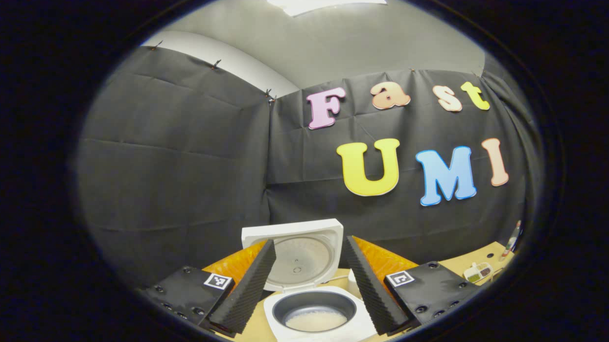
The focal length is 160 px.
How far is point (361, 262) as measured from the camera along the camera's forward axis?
3.67 inches

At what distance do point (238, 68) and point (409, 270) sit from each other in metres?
2.79

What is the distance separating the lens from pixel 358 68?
202.7 centimetres

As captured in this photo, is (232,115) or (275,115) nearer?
(232,115)

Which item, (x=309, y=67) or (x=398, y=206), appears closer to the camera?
(x=398, y=206)

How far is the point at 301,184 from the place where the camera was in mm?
995

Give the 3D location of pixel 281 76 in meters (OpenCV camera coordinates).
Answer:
(-0.490, -2.271, 2.729)

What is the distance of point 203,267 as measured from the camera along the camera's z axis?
54.6cm

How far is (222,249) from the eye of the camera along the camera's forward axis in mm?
698

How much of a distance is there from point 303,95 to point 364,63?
5.696 ft

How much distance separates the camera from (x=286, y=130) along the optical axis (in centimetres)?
119.0

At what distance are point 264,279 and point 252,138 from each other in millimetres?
1138

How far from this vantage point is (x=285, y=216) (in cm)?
100.9

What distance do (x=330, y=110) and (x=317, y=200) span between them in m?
0.71

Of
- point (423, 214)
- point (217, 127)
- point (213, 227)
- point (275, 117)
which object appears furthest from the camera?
point (275, 117)

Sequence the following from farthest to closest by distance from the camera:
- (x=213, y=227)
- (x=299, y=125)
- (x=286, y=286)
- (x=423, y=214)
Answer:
(x=299, y=125), (x=213, y=227), (x=423, y=214), (x=286, y=286)

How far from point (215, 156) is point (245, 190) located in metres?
0.32

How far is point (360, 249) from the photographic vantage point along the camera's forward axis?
115 mm

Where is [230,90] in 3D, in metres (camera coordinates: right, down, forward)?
(-0.574, -0.711, 0.966)

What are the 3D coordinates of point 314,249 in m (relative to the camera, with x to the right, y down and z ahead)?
(0.026, 0.234, 0.362)

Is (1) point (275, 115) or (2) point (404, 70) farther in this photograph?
(1) point (275, 115)

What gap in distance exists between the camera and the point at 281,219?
1.02 m

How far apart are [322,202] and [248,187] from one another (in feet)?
1.63
